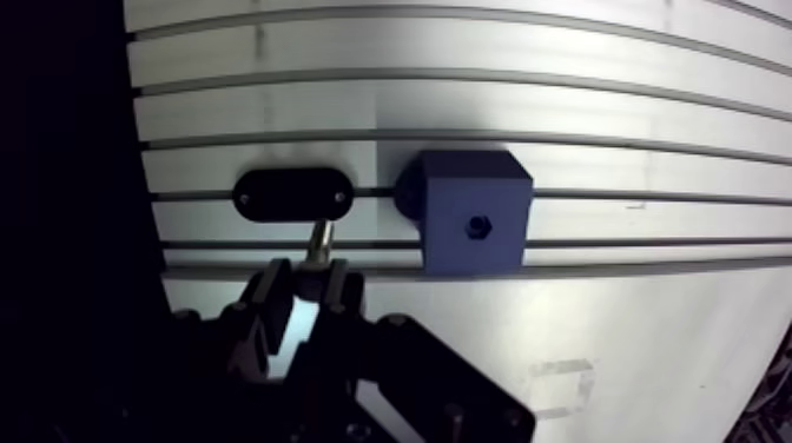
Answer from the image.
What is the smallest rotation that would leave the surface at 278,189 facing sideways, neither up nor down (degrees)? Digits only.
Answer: 71
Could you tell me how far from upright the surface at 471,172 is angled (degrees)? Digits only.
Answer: 6
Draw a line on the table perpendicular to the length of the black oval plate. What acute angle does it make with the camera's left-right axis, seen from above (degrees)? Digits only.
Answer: 87
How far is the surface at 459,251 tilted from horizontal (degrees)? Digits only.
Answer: 2
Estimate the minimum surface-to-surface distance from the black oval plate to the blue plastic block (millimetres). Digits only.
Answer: 36
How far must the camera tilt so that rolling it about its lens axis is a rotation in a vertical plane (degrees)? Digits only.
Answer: 67
